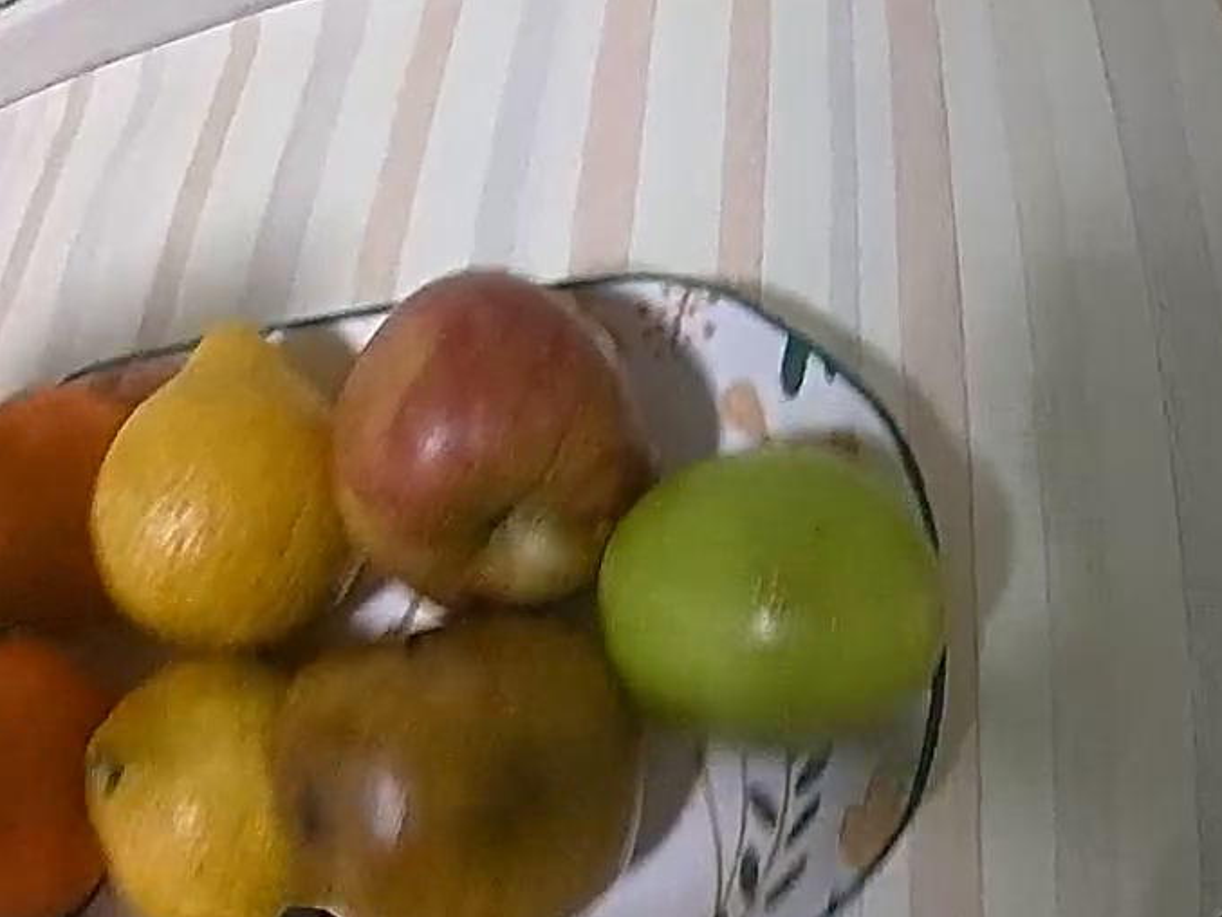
Question: Would moving the green apple @ (773, 600) rightward in the camera view bring it horizontally closer to the red apple @ (491, 437)?
A: yes
B: no
Answer: B: no

Question: If the red apple @ (491, 437) were knocked directly away from the green apple @ (773, 600), would it slide toward the left or right edge of the picture?
A: right
B: left
Answer: B: left

